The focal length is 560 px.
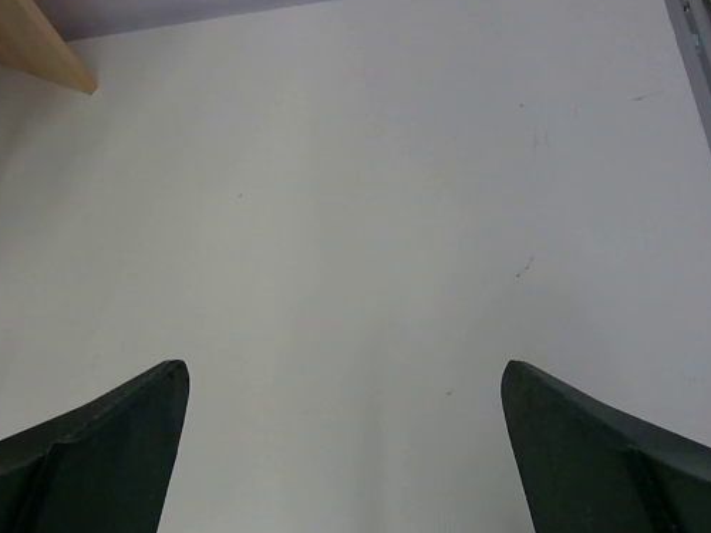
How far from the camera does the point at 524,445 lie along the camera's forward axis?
5.14 inches

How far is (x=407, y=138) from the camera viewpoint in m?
0.586

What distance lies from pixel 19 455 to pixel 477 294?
430 millimetres

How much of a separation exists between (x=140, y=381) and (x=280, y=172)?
487 mm

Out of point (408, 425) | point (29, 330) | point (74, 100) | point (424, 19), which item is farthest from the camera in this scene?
point (74, 100)

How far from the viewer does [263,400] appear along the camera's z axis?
46.9 cm

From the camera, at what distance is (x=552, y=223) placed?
505mm

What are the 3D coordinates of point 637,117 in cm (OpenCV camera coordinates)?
(27.3, -14.4, 54.7)

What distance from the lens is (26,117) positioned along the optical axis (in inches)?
28.60

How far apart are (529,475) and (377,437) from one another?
322 millimetres

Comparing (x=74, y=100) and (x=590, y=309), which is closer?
(x=590, y=309)

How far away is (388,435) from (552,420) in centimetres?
33.9

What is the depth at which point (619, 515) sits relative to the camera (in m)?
0.085

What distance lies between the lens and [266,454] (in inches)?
17.56

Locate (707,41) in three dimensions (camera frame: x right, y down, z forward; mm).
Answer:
(366, -233, 594)

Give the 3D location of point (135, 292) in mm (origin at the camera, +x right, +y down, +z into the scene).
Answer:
(-219, 26, 552)

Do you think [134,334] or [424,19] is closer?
[134,334]

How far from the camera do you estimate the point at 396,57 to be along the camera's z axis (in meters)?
0.650

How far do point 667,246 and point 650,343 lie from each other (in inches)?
3.63

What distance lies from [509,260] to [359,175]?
177 mm

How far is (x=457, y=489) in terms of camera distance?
1.332ft

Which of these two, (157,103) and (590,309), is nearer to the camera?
(590,309)

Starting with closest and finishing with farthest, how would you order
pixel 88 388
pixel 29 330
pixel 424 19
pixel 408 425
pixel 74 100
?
pixel 408 425 → pixel 88 388 → pixel 29 330 → pixel 424 19 → pixel 74 100
